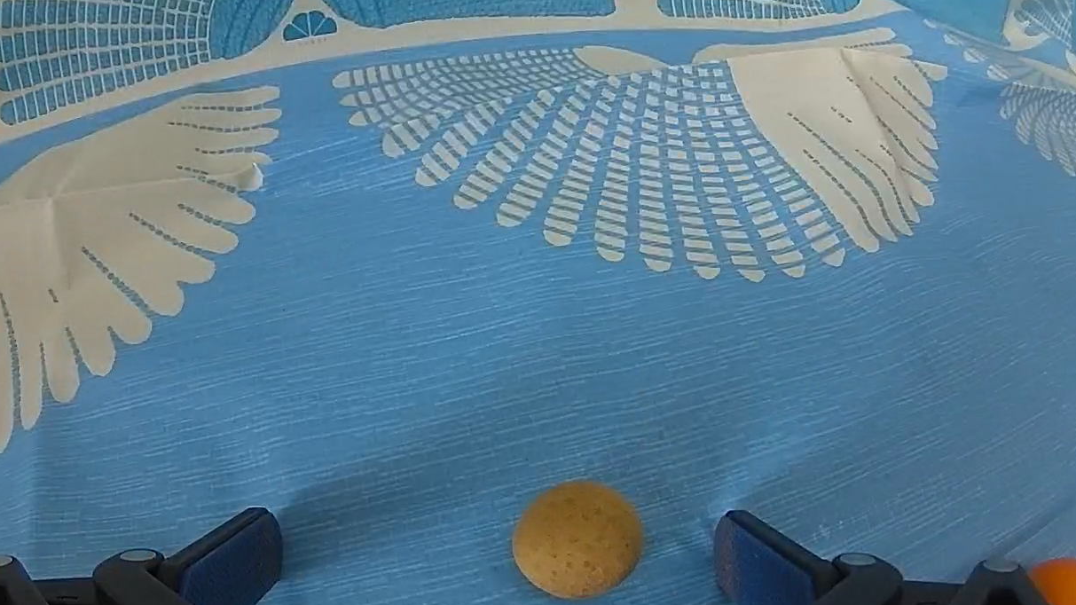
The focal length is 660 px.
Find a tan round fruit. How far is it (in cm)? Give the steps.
Position in the image: (577, 539)
Edge pixels: (534, 584), (622, 495)
Size in pixels = sqrt((622 - 534)^2 + (584 - 495)^2) = 125 px
Physical size: about 2.6 cm
Depth = focal length * physical size / size in pixels = 660 * 2.6 / 125 = 13.7 cm
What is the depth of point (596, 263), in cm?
19.2
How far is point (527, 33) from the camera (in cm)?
25.8
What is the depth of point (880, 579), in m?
0.084
